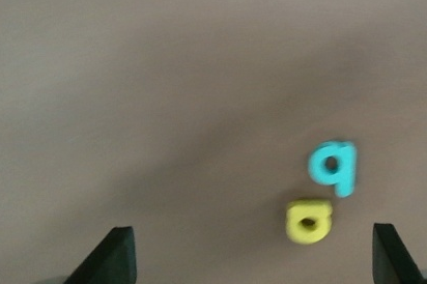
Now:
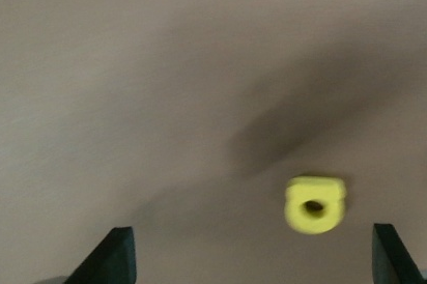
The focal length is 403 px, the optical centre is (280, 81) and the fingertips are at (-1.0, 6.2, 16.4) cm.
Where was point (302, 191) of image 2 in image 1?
[299, 212]
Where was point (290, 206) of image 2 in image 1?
[290, 224]
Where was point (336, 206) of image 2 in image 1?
[325, 221]
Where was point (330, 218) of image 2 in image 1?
[320, 230]
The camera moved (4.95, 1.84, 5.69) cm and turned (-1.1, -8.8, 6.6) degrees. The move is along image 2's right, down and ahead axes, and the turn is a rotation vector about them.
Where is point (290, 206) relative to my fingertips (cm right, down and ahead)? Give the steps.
Match in image 1: (290, 224)
Lens distortion: small
Without the rotation = (290, 224) rotated by (1.1, 8.8, -6.6) degrees = (369, 212)
Disparity in x = 369 - 290 = 79 px
Pixels from centre = 369 - 280 = 89 px
Depth = (focal length × move right - pixels from centre × move ahead) / disparity = (403 × 4.95 - 89 × 5.69) / 79 = (1994.85 - 506.41) / 79 = 1488.44 / 79 = 18.8 cm
Right of the camera = (x - centre x) × depth / focal length = (290 - 280) × 18.8 / 403 = 0.5 cm
Down from the camera = (y - centre y) × depth / focal length = (206 - 81) × 18.8 / 403 = 5.8 cm
Offset = (right, down, depth) - fingertips = (0.5, 5.8, 18.8) - (-1.0, 6.2, 16.4) = (1.5, -0.4, 2.4) cm
Would closing now pinch that exact spot? no
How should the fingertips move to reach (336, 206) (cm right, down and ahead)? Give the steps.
Match in image 1: (325, 221)
Lens distortion: small
Without the rotation = (325, 221) rotated by (1.1, 8.8, -6.6) degrees = (405, 207)
Disparity in x = 405 - 336 = 69 px
Pixels from centre = 405 - 280 = 125 px
Depth = (focal length × move right - pixels from centre × move ahead) / disparity = (403 × 4.95 - 125 × 5.69) / 69 = (1994.85 - 711.25) / 69 = 1283.6 / 69 = 18.6 cm
Right of the camera = (x - centre x) × depth / focal length = (336 - 280) × 18.6 / 403 = 2.6 cm
Down from the camera = (y - centre y) × depth / focal length = (206 - 81) × 18.6 / 403 = 5.8 cm
Offset = (right, down, depth) - fingertips = (2.6, 5.8, 18.6) - (-1.0, 6.2, 16.4) = (3.6, -0.4, 2.2) cm
Would closing now pinch that exact spot? no
